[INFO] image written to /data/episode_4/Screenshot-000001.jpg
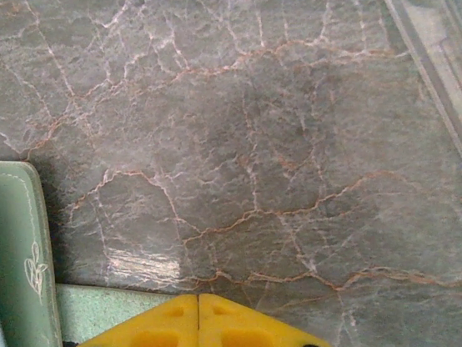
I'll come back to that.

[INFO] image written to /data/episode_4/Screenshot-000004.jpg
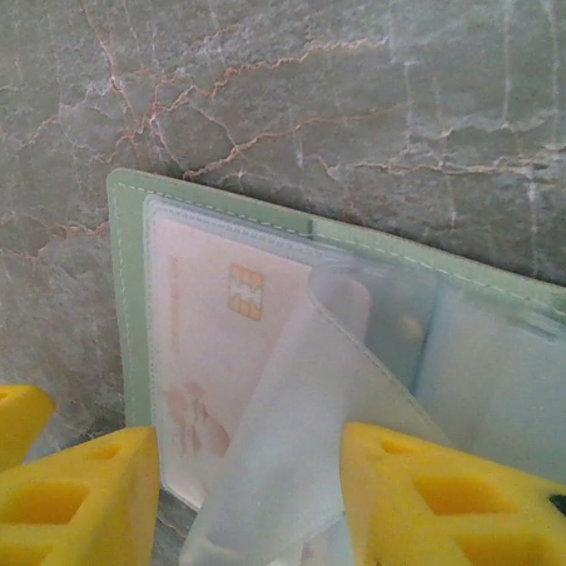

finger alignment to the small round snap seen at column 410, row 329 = right 2.9 cm, then up 2.3 cm
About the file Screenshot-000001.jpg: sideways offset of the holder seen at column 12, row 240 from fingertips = left 6.0 cm
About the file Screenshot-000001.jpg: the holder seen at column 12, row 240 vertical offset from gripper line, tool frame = up 1.2 cm
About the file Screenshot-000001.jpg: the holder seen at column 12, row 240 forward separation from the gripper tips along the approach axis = 1.7 cm
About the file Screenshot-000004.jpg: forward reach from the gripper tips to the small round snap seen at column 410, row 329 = 0.6 cm
